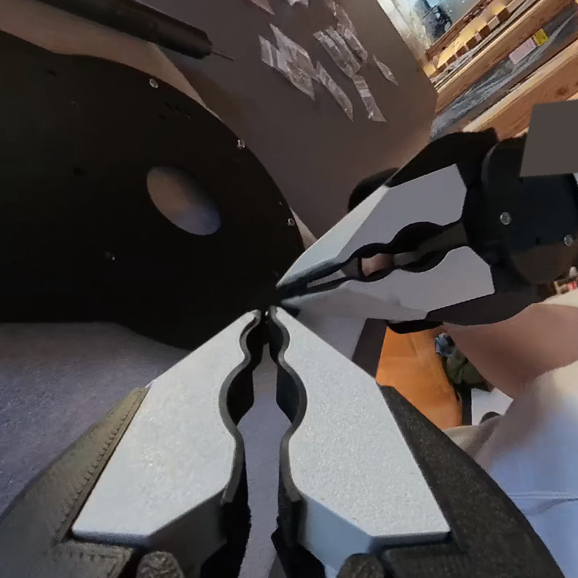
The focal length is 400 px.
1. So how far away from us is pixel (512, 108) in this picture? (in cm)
262cm
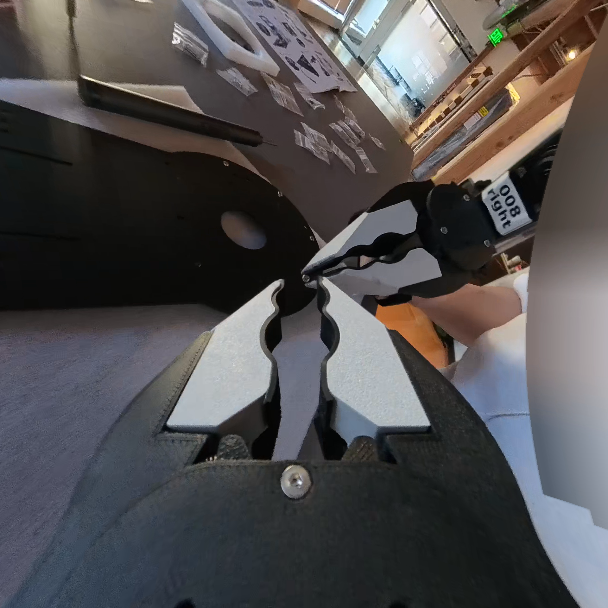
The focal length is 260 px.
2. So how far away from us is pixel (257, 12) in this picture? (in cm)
52cm
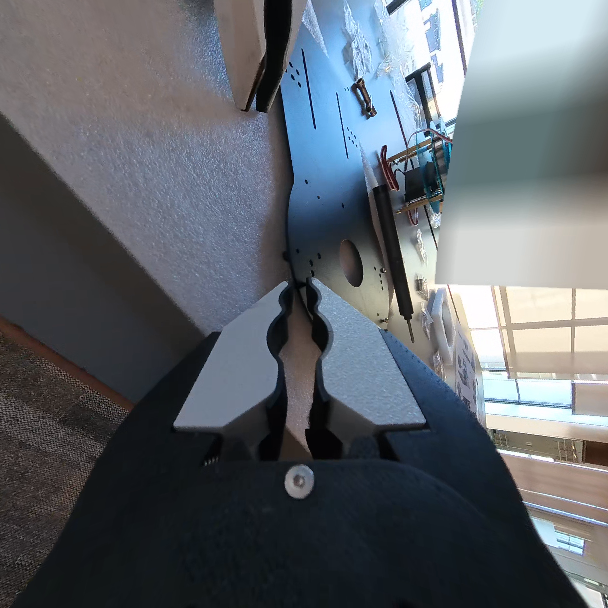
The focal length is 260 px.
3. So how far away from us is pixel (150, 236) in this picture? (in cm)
10cm
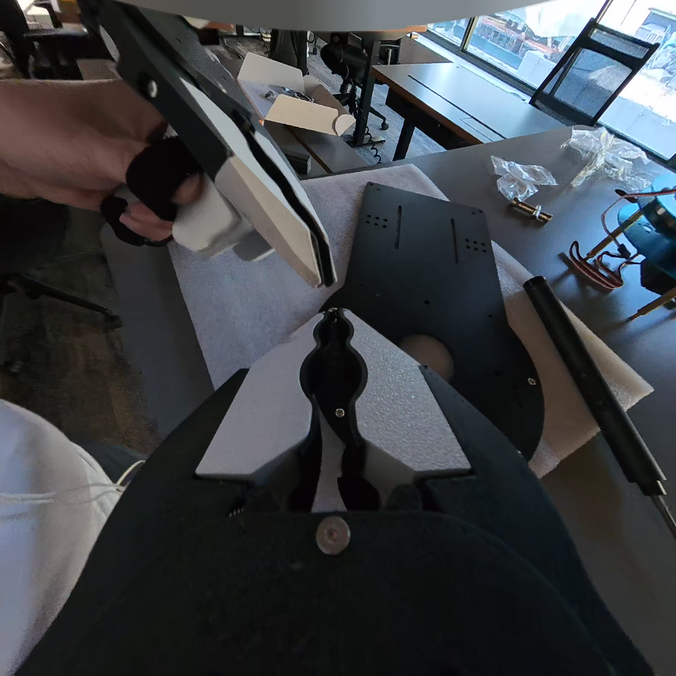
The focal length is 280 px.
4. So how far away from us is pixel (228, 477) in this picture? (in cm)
6cm
